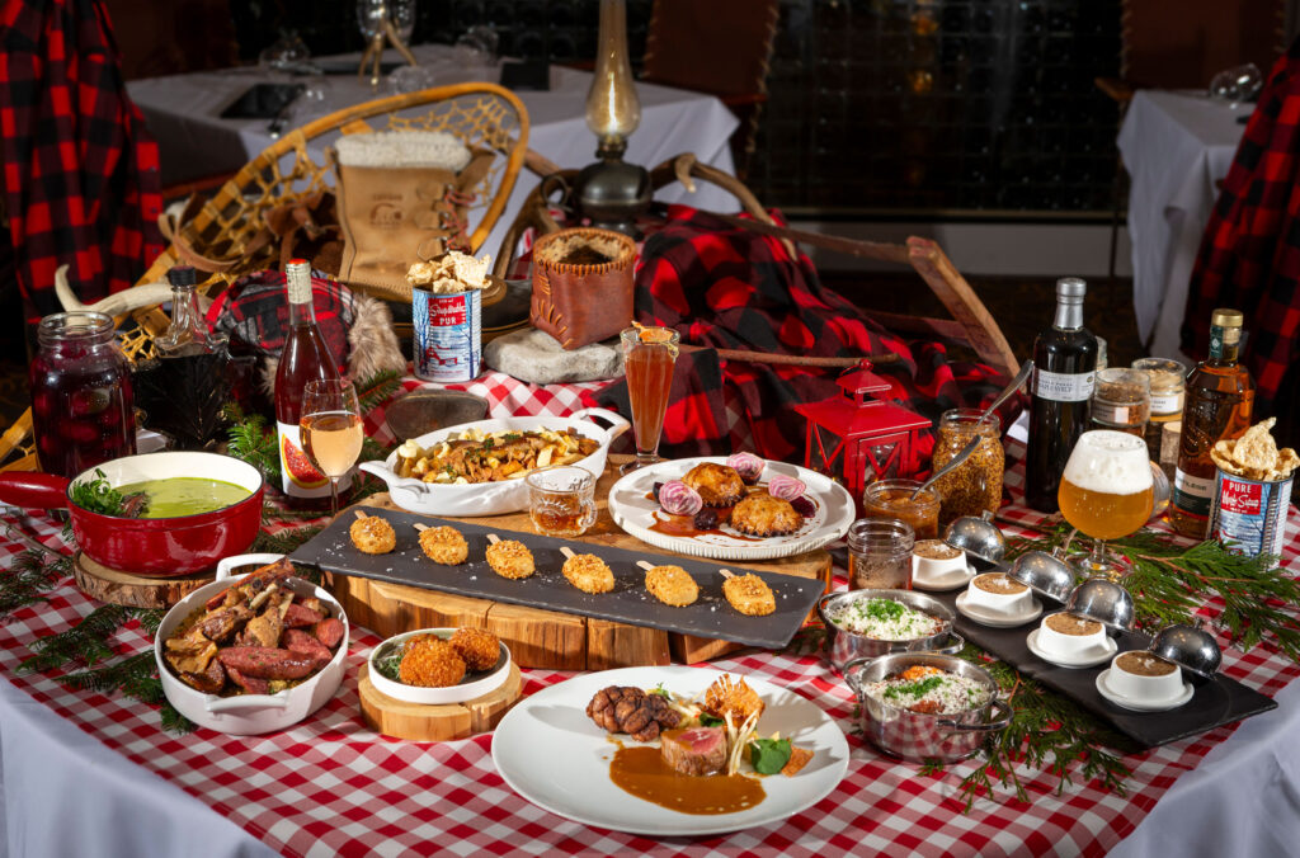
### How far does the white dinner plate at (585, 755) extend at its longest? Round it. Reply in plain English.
Approximately 30 centimeters.

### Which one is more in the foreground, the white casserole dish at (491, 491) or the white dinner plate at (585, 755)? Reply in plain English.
The white dinner plate is the nearer one.

